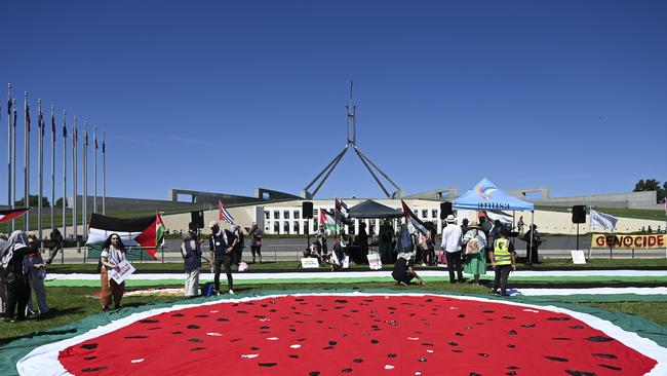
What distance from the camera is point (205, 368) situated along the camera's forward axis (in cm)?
538

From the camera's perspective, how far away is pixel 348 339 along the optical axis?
21.8ft

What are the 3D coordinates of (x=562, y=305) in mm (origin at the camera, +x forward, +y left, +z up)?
(9273, -4068, -2084)

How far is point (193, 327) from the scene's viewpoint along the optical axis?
760 cm

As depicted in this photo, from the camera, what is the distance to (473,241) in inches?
495

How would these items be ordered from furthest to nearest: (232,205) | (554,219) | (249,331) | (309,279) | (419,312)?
1. (232,205)
2. (554,219)
3. (309,279)
4. (419,312)
5. (249,331)

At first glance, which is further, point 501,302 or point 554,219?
point 554,219

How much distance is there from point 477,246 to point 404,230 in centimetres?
185

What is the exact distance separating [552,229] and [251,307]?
182ft

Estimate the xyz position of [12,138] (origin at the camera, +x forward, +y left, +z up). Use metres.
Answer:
(24.28, 14.89, 2.31)

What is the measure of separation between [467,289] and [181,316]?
21.8ft

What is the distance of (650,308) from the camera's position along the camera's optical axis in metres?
9.17

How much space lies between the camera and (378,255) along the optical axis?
17.6 meters

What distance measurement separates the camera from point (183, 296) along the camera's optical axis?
1162cm

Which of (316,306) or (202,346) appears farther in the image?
(316,306)

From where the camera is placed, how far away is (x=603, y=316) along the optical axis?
319 inches

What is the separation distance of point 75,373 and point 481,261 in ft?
32.9

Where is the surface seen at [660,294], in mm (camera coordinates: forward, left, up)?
(10945, -6842, -2223)

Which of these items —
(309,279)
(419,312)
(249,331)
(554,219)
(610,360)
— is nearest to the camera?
(610,360)

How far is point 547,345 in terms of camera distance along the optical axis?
6.26 meters

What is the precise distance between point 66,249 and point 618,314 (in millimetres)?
33920

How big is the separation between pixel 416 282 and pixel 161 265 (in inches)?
455

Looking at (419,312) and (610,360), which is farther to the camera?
(419,312)
